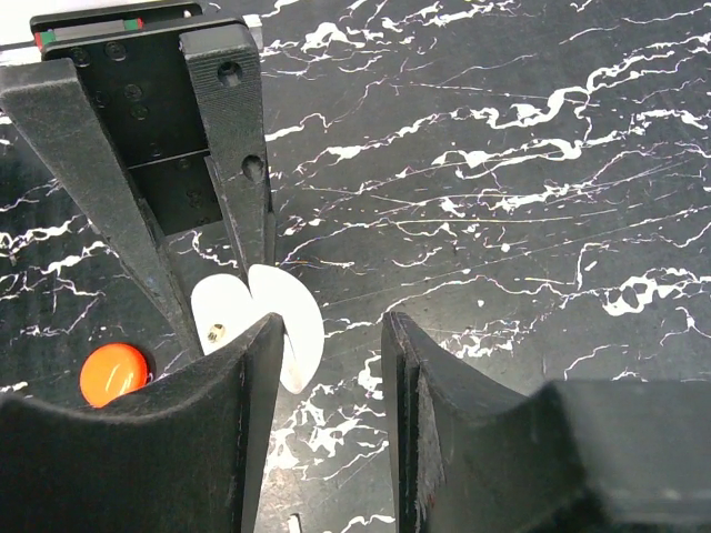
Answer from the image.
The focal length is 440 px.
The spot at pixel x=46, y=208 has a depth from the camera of 39.1 centimeters.
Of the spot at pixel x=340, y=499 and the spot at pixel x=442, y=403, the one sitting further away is the spot at pixel x=340, y=499.
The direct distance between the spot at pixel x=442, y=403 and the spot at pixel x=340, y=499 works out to 27.7 centimeters.
